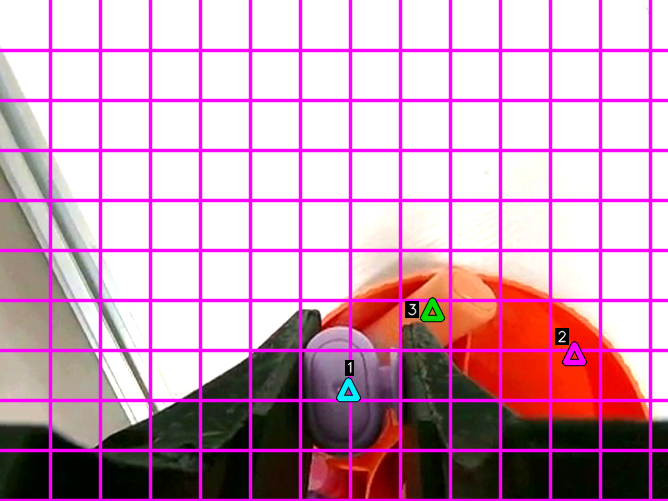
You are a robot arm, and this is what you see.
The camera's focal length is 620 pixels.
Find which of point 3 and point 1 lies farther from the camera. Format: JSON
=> {"estimate": "point 3"}
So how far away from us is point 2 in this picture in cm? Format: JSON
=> {"estimate_cm": 24}
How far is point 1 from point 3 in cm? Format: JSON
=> {"estimate_cm": 8}
